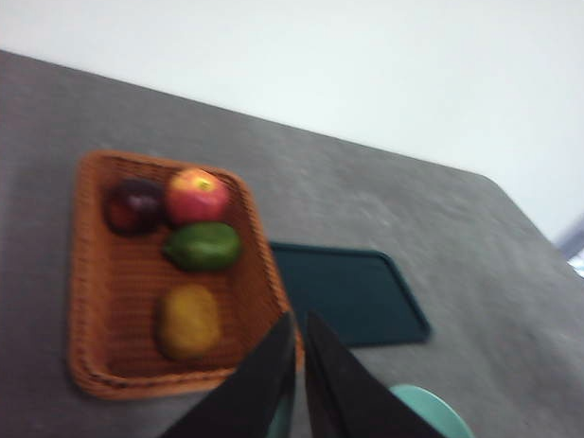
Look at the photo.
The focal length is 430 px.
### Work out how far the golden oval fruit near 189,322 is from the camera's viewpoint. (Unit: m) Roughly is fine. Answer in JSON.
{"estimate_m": 0.39}

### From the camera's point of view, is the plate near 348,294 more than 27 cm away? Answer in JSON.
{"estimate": true}

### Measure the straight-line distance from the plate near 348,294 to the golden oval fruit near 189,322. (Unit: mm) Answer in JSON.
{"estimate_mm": 267}

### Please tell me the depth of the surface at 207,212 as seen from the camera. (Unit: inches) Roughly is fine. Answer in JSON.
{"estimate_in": 19}

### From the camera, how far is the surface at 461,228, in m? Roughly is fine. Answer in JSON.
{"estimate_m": 0.92}

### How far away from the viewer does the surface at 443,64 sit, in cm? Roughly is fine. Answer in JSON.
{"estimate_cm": 92}

